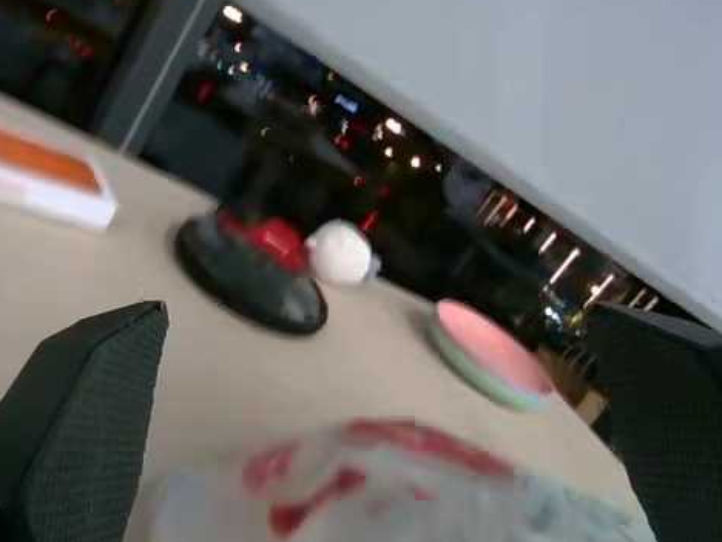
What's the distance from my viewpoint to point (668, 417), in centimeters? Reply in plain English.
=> The z-distance from the camera to point (668, 417) is 8.4 cm.
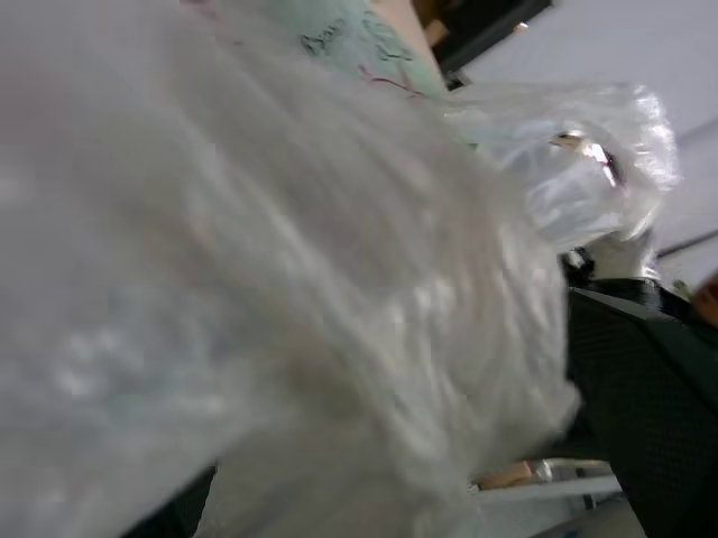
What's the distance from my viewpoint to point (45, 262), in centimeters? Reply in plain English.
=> The z-distance from the camera to point (45, 262) is 6.0 cm.
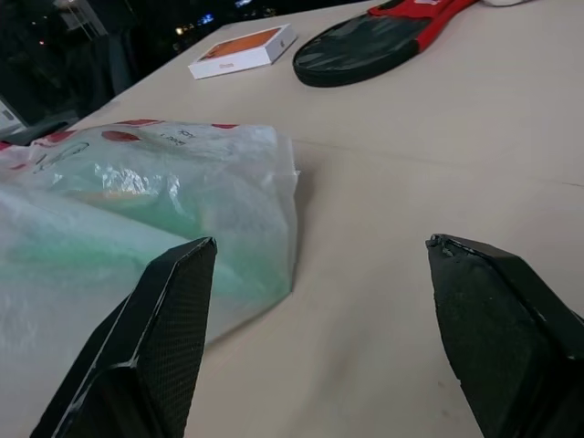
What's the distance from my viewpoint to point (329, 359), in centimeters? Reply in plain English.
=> The z-distance from the camera to point (329, 359) is 16.6 cm.
